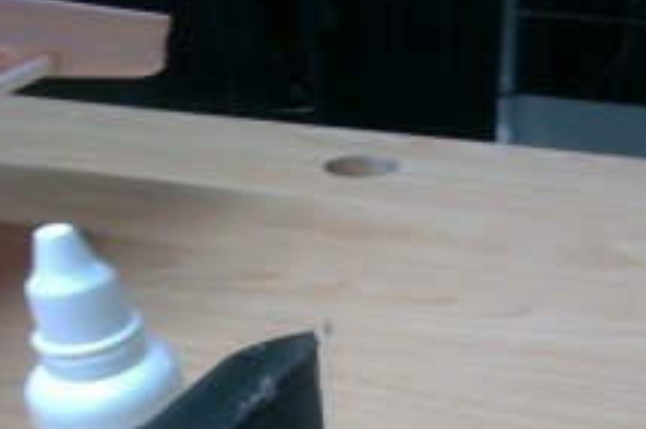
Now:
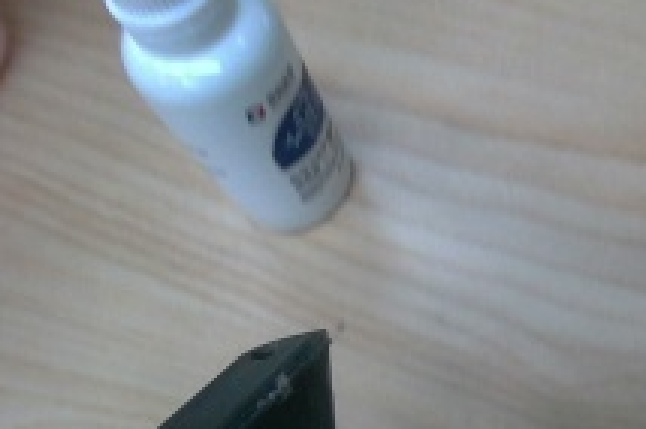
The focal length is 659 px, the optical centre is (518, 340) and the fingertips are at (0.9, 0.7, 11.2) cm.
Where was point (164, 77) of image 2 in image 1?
[64, 396]
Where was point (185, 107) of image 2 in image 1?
[73, 421]
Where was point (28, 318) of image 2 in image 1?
out of view
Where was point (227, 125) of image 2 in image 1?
out of view
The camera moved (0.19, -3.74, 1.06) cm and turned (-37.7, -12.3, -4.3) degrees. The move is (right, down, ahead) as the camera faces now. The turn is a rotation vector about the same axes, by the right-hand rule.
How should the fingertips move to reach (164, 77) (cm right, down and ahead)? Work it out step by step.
In image 1: (64, 396)
Lens distortion: small
With the camera's turn undone = (64, 396) rotated by (37.7, 12.3, 4.3) degrees = (203, -98)
Parallax in y = -98 - 77 = -175 px
Pixels from centre = -98 - 340 = -438 px
Depth = (focal length * move down - pixels from centre * move ahead) / parallax = (659 * (-3.74) - (-438) * 1.06) / (-175) = (-2464.66 - (-464.28)) / (-175) = -2000.38 / (-175) = 11.4 cm
Right of the camera = (x - centre x) * depth / focal length = (164 - 518) * 11.4 / 659 = -6.1 cm
Down from the camera = (y - centre y) * depth / focal length = (77 - 340) * 11.4 / 659 = -4.5 cm
From the fingertips = (right, down, depth) - fingertips = (-6.1, -4.5, 11.4) - (0.9, 0.7, 11.2) = (-7.0, -5.2, 0.2) cm
Between the fingers? no
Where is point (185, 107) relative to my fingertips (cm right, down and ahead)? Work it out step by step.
In image 1: (73, 421)
Lens distortion: small
With the camera's turn undone = (73, 421) rotated by (37.7, 12.3, 4.3) degrees = (219, -66)
Parallax in y = -66 - 107 = -173 px
Pixels from centre = -66 - 340 = -406 px
Depth = (focal length * move down - pixels from centre * move ahead) / parallax = (659 * (-3.74) - (-406) * 1.06) / (-173) = (-2464.66 - (-430.36)) / (-173) = -2034.3 / (-173) = 11.8 cm
Right of the camera = (x - centre x) * depth / focal length = (185 - 518) * 11.8 / 659 = -6.0 cm
Down from the camera = (y - centre y) * depth / focal length = (107 - 340) * 11.8 / 659 = -4.2 cm
From the fingertips = (right, down, depth) - fingertips = (-6.0, -4.2, 11.8) - (0.9, 0.7, 11.2) = (-6.9, -4.9, 0.6) cm
Between the fingers? no
